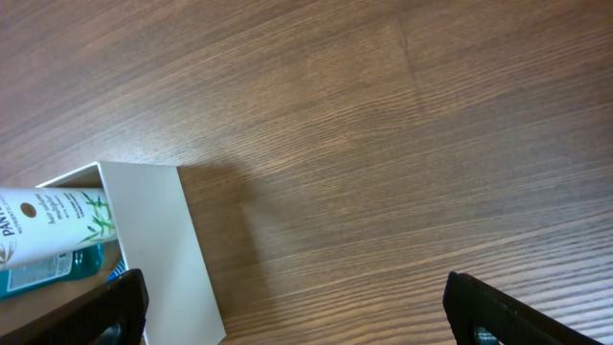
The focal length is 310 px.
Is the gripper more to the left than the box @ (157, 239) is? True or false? false
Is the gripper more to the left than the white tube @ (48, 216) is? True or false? false
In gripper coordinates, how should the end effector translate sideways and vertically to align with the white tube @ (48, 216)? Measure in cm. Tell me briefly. Shift 18.5 cm to the left and 5.1 cm down.
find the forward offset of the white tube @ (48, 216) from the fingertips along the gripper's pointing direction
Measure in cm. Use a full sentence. The approach depth from the fingertips to the white tube @ (48, 216) is about 11.6 cm.
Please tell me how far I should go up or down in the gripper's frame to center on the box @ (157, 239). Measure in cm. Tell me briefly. It's 9.3 cm down.
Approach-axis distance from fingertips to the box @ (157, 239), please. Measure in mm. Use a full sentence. The approach-axis offset between the TCP and the box @ (157, 239) is 146 mm.
